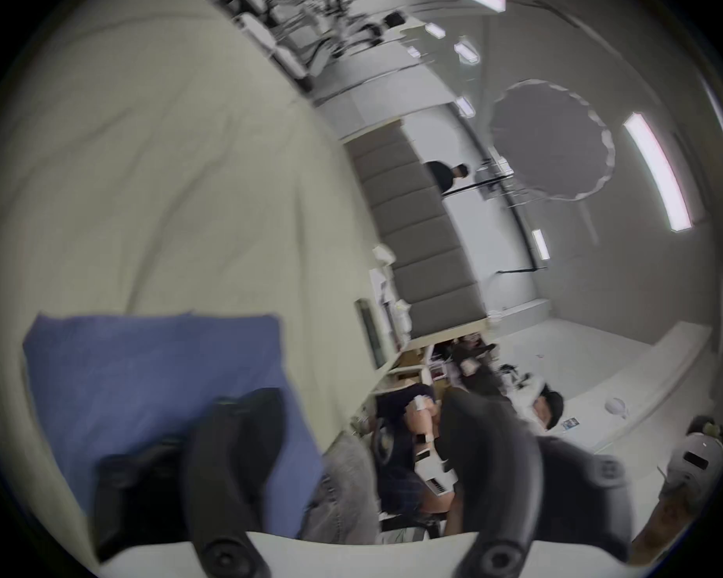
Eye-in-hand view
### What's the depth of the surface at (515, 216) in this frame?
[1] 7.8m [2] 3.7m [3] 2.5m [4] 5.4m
4

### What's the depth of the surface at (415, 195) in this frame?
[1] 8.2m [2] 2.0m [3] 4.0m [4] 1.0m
4

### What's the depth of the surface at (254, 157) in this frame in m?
0.3m

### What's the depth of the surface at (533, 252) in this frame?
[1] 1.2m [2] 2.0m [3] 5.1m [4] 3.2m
3

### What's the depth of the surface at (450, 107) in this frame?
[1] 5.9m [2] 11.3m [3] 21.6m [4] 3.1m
1

